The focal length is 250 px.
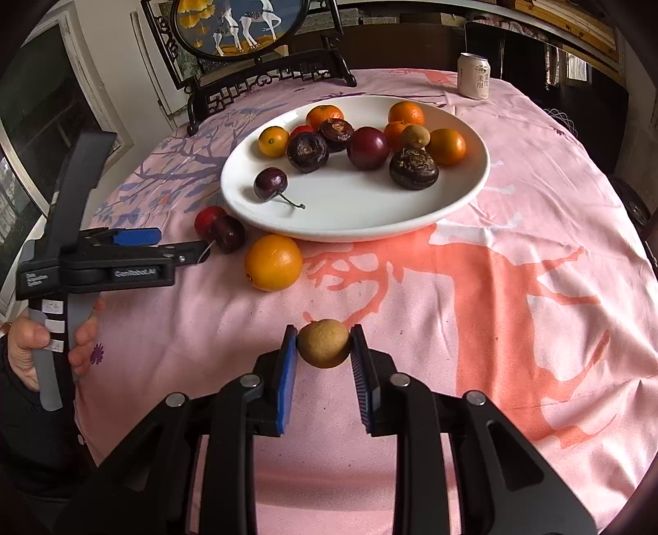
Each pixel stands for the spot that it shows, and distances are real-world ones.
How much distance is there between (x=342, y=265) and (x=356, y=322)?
0.141ft

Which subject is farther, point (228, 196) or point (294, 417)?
point (228, 196)

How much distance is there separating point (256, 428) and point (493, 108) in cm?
45.8

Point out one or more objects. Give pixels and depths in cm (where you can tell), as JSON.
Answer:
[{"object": "white plate", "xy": [461, 194], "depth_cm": 15.6}, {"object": "pink cloth", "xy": [514, 309], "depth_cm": 12.4}, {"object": "round painting", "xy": [243, 50]}, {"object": "loose orange", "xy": [274, 262], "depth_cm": 14.9}, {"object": "small brown longan", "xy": [324, 344], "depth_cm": 10.9}, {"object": "drink can", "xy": [474, 76], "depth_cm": 29.3}]

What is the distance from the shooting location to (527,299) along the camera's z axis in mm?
125

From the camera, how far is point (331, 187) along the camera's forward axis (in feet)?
0.701

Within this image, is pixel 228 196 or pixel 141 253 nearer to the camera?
pixel 141 253

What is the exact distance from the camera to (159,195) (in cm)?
30.5

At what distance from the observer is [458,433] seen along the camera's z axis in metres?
0.060

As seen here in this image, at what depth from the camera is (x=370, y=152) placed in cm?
20.0

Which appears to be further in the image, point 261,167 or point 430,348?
point 261,167

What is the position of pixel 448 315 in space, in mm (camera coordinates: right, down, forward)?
(73, 28, 136)

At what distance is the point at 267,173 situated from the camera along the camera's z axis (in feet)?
0.660

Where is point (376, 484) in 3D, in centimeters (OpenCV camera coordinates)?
(2.5, 10.4, 8.8)

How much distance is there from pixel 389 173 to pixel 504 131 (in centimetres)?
21.3

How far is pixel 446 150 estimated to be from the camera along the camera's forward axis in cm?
18.3

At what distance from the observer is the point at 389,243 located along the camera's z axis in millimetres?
175

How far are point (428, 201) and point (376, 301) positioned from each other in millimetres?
93
